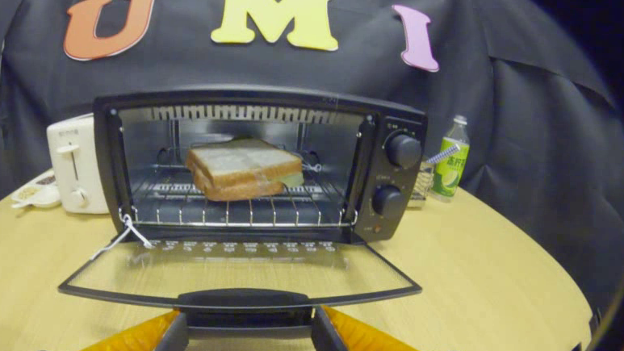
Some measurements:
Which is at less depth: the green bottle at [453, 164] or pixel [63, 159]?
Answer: Pixel [63, 159]
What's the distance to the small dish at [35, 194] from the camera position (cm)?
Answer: 29.6cm
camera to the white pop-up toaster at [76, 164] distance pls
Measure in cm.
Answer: 25.8cm
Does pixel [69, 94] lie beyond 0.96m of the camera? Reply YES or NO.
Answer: NO
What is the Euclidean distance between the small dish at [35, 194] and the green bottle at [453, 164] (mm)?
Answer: 834mm
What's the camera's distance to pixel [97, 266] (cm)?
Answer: 20.0cm
